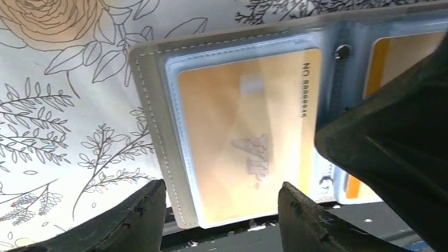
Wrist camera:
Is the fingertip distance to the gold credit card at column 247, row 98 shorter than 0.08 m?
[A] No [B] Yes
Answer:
B
